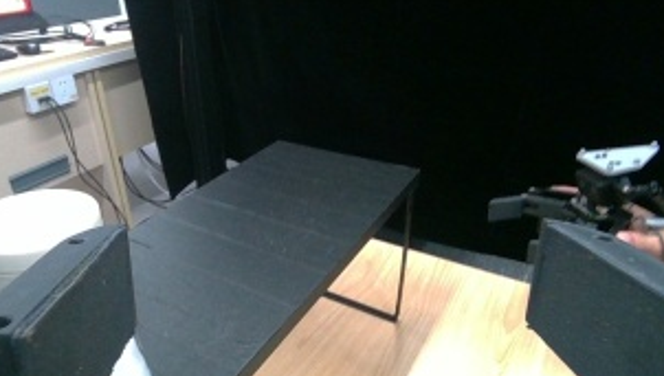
> Report the point-to-point distance between the spot at pixel <467, 89> and the spot at pixel <467, 16>. In metres, please. Just the number.
0.18
> Hey, which is nearer the camera, the spot at pixel <467, 16> or the spot at pixel <412, 335>?
spot at pixel <412, 335>
> How much extra distance from the camera does the spot at pixel <432, 223> have compared with the spot at pixel <504, 58>? In metres, please. Just the number.
0.35
> camera distance: the spot at pixel <139, 102> less than the spot at pixel <467, 89>? (Y/N)
N.
> How far off is the spot at pixel <216, 14> from whoever took this picture? In metres, please. Just the number.
1.57
> How far are the spot at pixel <432, 223> and the spot at pixel <216, 14> from each other? In metres, please. Just the number.
0.98
